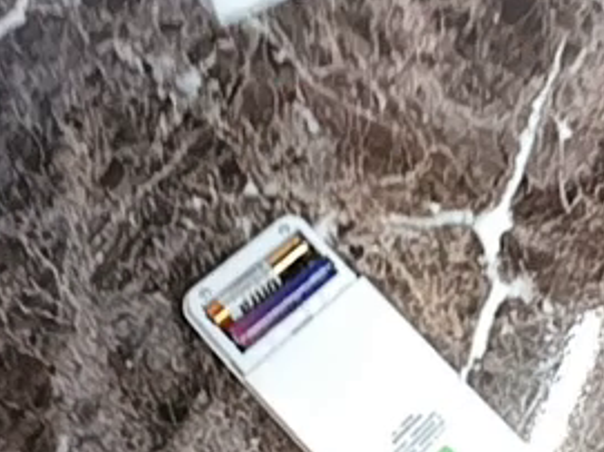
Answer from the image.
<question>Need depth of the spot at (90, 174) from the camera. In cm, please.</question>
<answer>28.4 cm from the camera.</answer>
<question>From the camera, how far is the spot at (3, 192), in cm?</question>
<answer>Estimated at 27.8 cm.</answer>
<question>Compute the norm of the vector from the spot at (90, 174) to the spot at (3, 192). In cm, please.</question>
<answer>approx 3.5 cm</answer>
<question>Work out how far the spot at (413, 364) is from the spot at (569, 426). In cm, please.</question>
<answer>I'd say 6.9 cm.</answer>
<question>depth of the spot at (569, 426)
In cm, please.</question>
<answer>That's 26.7 cm.</answer>
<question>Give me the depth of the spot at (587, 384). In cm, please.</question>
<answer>Roughly 27.3 cm.</answer>
